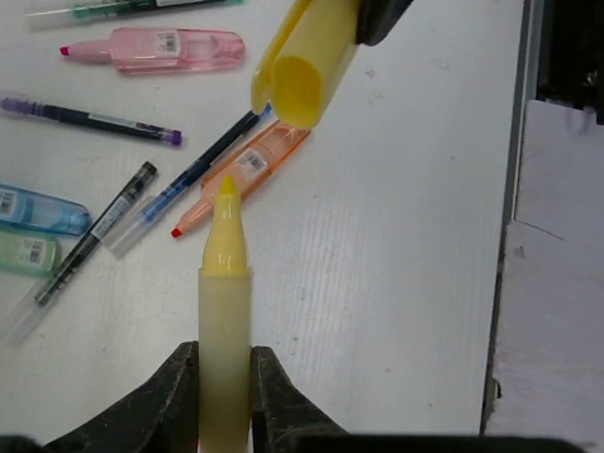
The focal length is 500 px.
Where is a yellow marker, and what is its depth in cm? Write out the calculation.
Position in the image: (224, 277)
Edges: (199, 362), (248, 362)
Size in the image = 248 - 199 = 49 px
Physical size ≈ 1.3 cm
Distance from the camera = focal length × physical size / size in the image = 500 × 1.3 / 49 = 13.3 cm
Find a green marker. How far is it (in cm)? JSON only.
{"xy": [42, 18], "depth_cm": 31.7}
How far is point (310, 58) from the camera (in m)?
0.12
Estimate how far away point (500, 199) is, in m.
0.35
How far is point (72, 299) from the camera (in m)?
0.31
